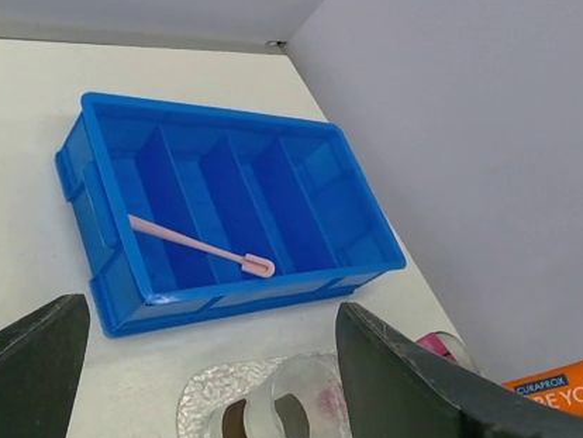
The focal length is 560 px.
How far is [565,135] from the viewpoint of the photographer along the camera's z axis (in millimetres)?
720

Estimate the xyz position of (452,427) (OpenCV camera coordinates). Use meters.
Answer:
(0.021, 0.027, 0.073)

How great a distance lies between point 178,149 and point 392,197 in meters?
0.400

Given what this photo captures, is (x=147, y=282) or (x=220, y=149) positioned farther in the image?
(x=220, y=149)

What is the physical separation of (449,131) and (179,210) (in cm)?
45.0

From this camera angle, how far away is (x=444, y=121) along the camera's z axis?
808 millimetres

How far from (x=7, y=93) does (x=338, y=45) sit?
53.3 centimetres

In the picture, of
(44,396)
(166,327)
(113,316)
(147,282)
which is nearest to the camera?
(44,396)

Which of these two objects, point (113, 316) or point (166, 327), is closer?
point (113, 316)

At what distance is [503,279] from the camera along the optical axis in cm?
79.1

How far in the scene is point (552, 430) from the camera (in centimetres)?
6.8

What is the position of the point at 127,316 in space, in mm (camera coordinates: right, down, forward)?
(-130, 77, 426)

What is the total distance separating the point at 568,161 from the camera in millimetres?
723

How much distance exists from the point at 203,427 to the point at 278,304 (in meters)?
0.162

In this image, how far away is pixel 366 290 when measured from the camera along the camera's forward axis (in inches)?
28.00

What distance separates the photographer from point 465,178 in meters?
0.802

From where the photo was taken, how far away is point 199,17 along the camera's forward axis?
0.756 m

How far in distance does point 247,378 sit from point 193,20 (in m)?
0.492

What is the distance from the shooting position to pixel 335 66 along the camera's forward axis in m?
0.897

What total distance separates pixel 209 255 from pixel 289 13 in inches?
20.51

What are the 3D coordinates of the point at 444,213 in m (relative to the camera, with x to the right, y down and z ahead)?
(0.217, -0.007, 0.828)

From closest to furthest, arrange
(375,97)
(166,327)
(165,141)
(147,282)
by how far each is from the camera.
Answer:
(147,282) < (166,327) < (165,141) < (375,97)

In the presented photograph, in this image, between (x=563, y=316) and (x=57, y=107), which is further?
(x=563, y=316)
